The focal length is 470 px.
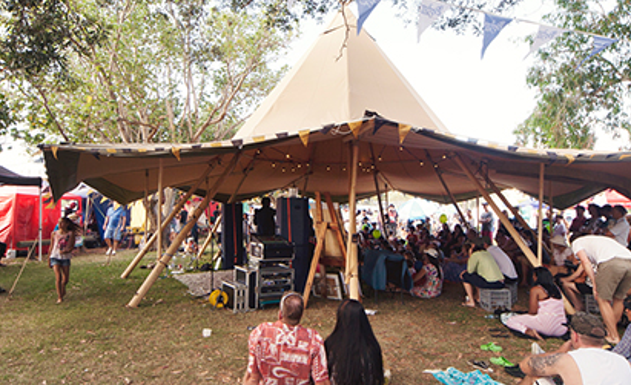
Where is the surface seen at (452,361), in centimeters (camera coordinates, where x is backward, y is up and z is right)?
(-477, -174, 143)

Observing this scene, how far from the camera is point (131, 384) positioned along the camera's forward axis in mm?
4422

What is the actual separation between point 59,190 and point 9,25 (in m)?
2.73

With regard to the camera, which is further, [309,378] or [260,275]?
[260,275]

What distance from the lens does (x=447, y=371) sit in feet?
14.5

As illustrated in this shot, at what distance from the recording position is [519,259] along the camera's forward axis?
9193 millimetres

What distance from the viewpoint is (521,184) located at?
9.29 metres

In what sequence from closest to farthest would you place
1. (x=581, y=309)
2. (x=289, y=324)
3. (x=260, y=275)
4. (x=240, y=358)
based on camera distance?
(x=289, y=324) < (x=240, y=358) < (x=581, y=309) < (x=260, y=275)

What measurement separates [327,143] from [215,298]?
136 inches

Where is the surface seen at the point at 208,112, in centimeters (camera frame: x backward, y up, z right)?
(-1857, 315, -408)

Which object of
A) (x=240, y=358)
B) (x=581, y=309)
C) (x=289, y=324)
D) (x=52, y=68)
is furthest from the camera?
(x=52, y=68)

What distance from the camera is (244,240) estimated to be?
10.4 m

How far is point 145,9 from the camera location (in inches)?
584

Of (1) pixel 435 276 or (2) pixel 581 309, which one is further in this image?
(1) pixel 435 276

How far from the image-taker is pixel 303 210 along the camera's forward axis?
8253 mm

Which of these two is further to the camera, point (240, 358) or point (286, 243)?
point (286, 243)

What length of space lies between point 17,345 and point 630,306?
630 cm

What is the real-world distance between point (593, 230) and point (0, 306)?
9.55 meters

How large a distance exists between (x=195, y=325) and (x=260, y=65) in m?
12.8

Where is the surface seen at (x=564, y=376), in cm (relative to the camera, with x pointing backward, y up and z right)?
(-277, -113, 154)

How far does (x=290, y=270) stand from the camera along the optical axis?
7513mm

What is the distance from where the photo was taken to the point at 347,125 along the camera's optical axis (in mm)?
5291

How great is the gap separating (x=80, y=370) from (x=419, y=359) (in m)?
3.30
